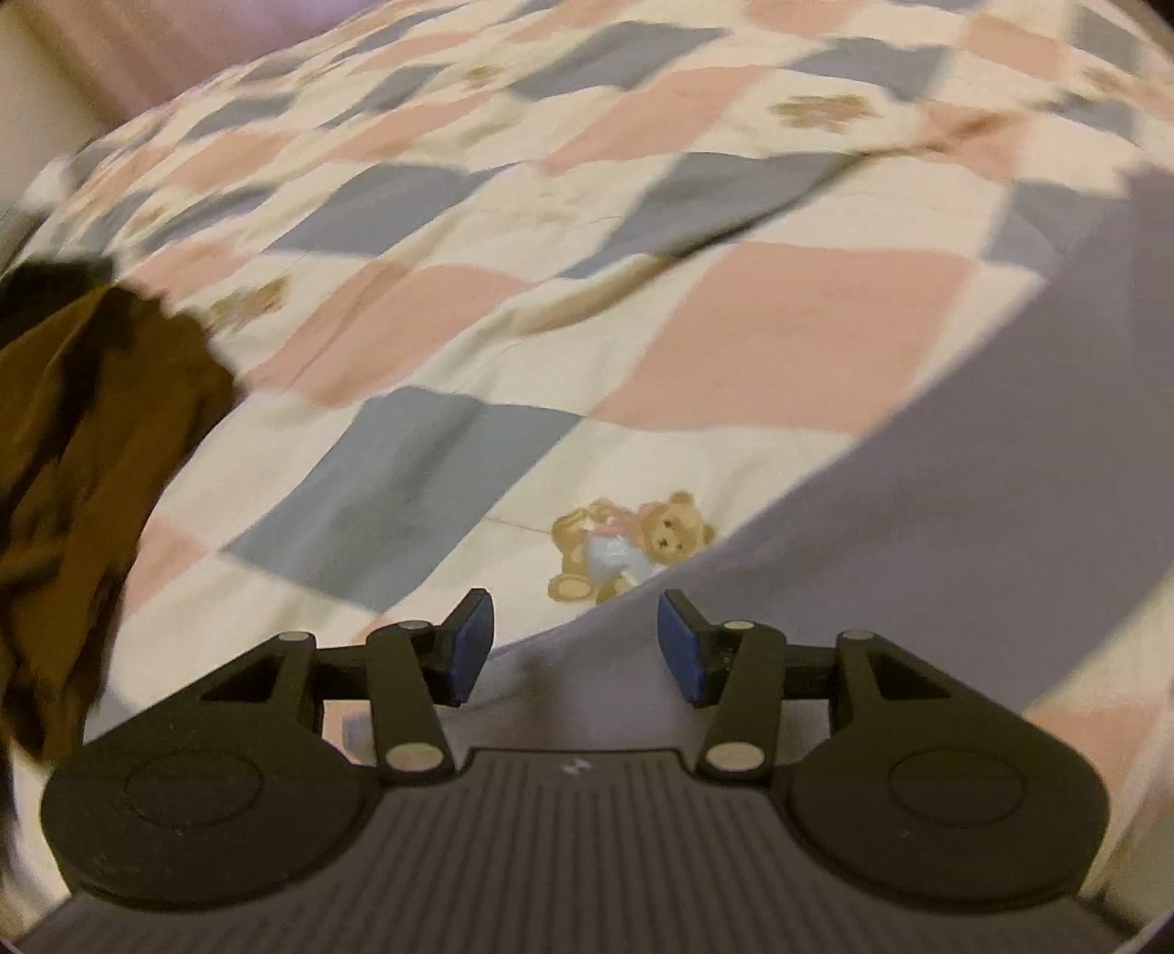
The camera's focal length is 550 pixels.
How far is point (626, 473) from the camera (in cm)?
25.3
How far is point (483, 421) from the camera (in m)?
0.278
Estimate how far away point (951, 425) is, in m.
0.204
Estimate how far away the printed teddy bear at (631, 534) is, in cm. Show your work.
Actual size: about 6.6 cm
Opposite edges: (562, 569), (695, 503)
Size in the image = sqrt((695 - 562)^2 + (569 - 503)^2) = 148 px
Distance from the camera = focal length * actual size / size in the image = 550 * 6.6 / 148 = 24.5 cm
